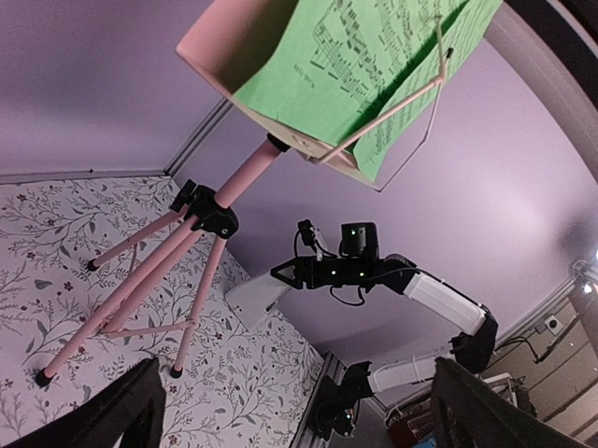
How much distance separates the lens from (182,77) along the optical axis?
0.652m

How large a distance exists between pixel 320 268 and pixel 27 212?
0.572 m

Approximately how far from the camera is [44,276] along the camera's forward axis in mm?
384

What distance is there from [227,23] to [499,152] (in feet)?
2.767

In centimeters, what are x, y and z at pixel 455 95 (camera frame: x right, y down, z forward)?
(41.7, -32.6, 72.2)

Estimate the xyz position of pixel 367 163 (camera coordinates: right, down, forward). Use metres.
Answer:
(0.092, -0.072, 0.399)

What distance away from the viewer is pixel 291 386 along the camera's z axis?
656 mm

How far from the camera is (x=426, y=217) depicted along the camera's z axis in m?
0.784

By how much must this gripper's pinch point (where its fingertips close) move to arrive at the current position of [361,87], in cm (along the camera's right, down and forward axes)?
(4.1, -13.6, 9.4)

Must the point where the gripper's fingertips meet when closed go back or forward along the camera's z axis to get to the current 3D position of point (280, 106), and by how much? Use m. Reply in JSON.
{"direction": "forward", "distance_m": 0.025}

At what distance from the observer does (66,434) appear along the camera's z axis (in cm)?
4.7

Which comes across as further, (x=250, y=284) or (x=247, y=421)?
(x=250, y=284)

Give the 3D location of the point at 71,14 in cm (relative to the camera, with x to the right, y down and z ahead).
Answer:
(-32.8, -30.0, 31.7)

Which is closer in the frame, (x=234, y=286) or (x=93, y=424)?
(x=93, y=424)

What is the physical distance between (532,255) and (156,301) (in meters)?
0.931

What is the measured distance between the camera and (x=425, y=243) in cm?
79.1

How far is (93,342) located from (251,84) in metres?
0.472

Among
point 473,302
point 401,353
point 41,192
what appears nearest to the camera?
point 41,192

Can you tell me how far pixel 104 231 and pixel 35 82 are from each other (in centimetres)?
31.4

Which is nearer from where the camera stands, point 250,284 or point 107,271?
point 107,271

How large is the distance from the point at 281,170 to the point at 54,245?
0.592 meters

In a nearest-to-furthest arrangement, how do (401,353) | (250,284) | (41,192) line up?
(41,192) → (250,284) → (401,353)

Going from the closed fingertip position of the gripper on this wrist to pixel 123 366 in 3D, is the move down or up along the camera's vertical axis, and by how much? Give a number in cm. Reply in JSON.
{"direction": "down", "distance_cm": 17.1}

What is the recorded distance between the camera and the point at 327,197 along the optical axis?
2.746 ft

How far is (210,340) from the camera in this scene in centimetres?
58.9

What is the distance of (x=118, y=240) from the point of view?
574 millimetres

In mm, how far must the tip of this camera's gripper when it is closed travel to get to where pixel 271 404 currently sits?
580
